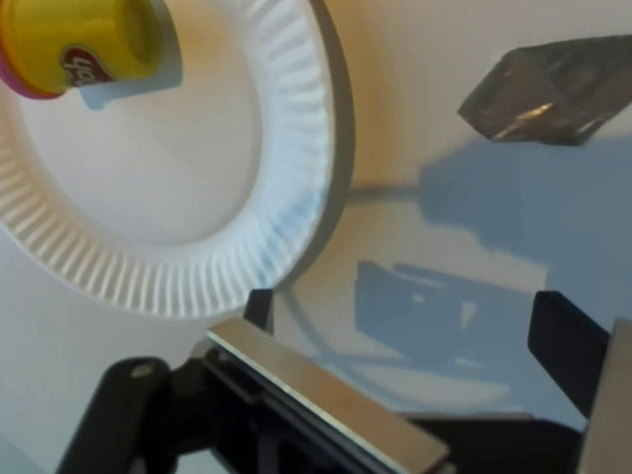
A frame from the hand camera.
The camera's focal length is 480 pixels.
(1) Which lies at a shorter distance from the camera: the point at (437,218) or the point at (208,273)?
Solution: the point at (437,218)
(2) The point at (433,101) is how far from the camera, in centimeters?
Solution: 19.9cm
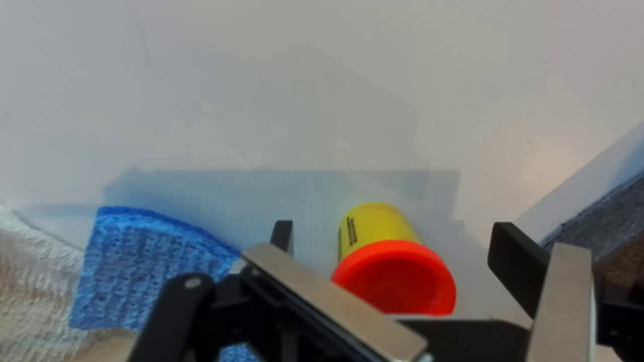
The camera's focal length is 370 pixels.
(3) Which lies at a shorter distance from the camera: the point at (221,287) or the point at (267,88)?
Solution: the point at (221,287)
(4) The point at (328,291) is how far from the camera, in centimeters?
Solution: 9.2cm
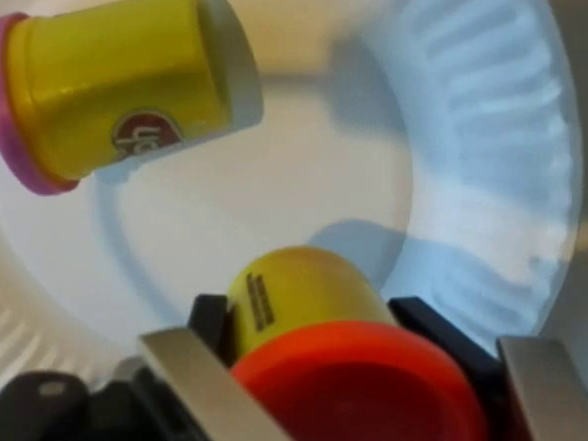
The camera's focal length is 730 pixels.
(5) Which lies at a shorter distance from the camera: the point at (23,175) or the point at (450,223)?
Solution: the point at (23,175)
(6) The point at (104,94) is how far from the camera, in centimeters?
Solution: 17.3cm
